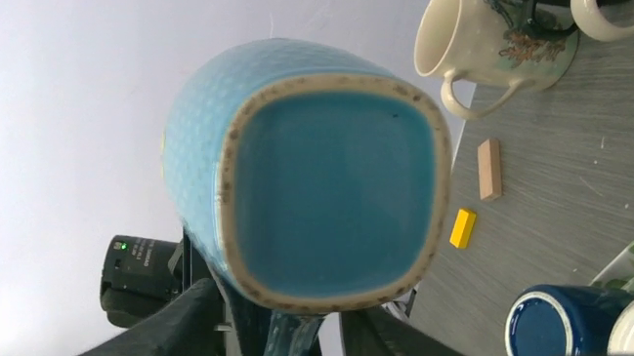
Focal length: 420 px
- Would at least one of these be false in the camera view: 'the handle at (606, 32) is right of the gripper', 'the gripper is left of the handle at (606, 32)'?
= no
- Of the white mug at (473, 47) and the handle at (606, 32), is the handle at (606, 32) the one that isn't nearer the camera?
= no
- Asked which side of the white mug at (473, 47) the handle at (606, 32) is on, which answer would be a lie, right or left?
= left
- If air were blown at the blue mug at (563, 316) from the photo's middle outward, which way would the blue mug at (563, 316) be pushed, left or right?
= right
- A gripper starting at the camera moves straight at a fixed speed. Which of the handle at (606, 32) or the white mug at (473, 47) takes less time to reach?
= the handle
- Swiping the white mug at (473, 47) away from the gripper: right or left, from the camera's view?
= right
